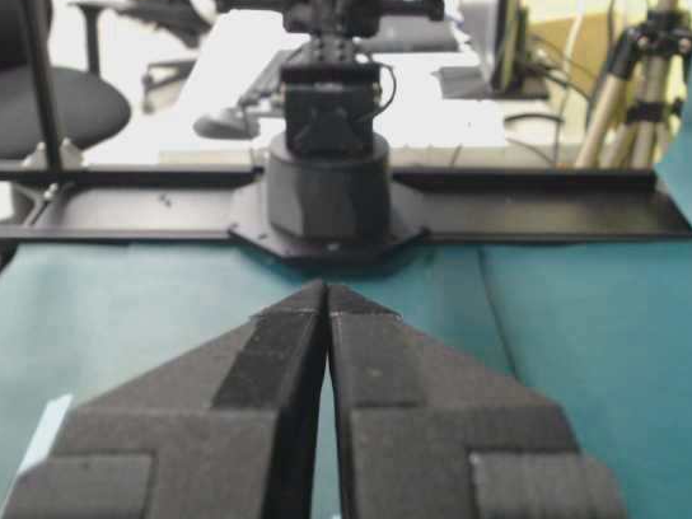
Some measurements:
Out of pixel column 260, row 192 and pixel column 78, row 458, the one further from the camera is pixel column 260, row 192.
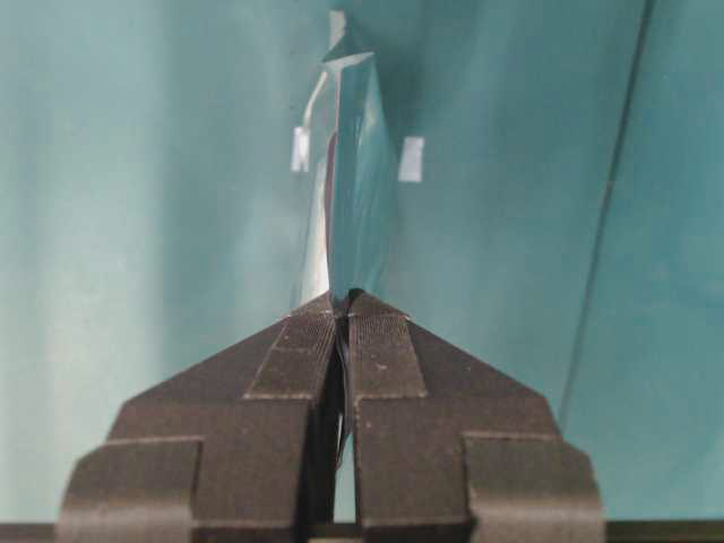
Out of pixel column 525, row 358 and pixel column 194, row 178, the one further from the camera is pixel column 525, row 358.
